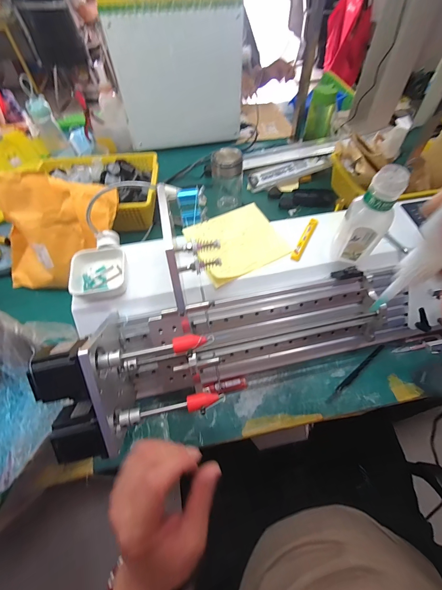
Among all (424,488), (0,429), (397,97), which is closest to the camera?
(0,429)

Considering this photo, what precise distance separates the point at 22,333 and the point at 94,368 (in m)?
0.165

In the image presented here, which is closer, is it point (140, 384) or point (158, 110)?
point (140, 384)

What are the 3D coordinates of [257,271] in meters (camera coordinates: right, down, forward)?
(0.062, -0.040, 0.456)

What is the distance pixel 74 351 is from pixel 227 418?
0.889 feet

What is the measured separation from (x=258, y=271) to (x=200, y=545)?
0.339m

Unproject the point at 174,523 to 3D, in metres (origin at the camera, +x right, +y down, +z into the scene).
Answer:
(-0.040, 0.201, 0.255)

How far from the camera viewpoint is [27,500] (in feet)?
1.329

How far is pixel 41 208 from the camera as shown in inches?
19.72

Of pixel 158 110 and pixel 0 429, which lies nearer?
pixel 0 429

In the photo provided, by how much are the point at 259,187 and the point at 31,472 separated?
30.04 inches

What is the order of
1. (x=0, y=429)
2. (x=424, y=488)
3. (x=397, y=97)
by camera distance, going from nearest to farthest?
(x=0, y=429) < (x=424, y=488) < (x=397, y=97)

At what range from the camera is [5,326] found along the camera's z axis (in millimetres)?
415

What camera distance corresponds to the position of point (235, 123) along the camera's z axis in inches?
34.39

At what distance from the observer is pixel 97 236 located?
0.485 metres

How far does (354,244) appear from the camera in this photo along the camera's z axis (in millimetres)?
417

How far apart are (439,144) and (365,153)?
192 millimetres

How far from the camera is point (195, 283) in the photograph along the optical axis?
431 mm

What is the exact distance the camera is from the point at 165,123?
0.842m

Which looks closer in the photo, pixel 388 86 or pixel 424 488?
pixel 424 488

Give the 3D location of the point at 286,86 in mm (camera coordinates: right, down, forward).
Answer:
(257, -817, 1032)

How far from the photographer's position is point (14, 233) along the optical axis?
1.901ft

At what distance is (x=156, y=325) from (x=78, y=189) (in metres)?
0.369
